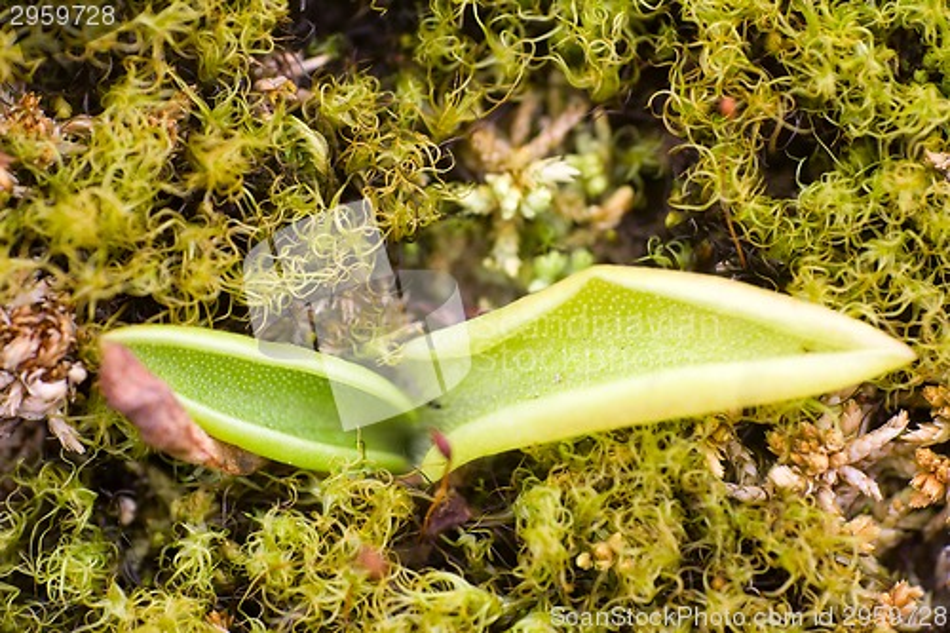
Not the length, the width: how wide is the brown dried leaf located at 164,415? Use mm. Answer in a sentence.
Answer:
The width across the brown dried leaf located at 164,415 works out to 3 mm.
Tell me the actual length of the brown dried leaf located at 164,415. Use mm. Answer in a sentence.
Answer:
Lengthwise, the brown dried leaf located at 164,415 comes in at around 12 mm.
How far away does the brown dried leaf located at 164,415 sit from the point where this was shot? Use mm. Answer in a sentence.
Answer:
The depth of the brown dried leaf located at 164,415 is 103 mm.
What's the length of the vector from the brown dried leaf located at 164,415 to the pair of green leaves located at 527,369? Use mm. Answer in a sentence.
Answer:
The distance separating the brown dried leaf located at 164,415 and the pair of green leaves located at 527,369 is roughly 25 mm.
